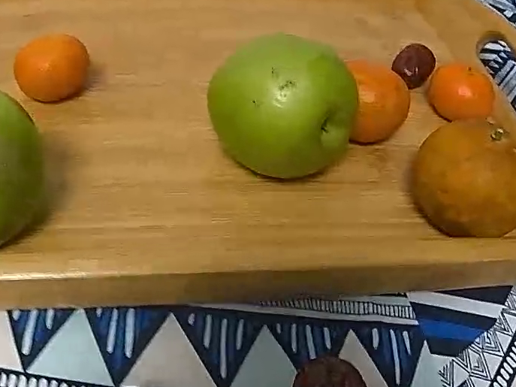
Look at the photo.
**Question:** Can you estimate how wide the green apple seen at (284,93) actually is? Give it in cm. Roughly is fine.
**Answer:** 6 cm

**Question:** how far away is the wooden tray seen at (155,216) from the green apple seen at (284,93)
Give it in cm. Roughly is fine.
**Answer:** 7 cm

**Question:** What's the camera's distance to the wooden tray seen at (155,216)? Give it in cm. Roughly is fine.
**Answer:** 22 cm

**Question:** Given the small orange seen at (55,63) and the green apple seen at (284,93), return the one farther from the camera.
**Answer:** the small orange

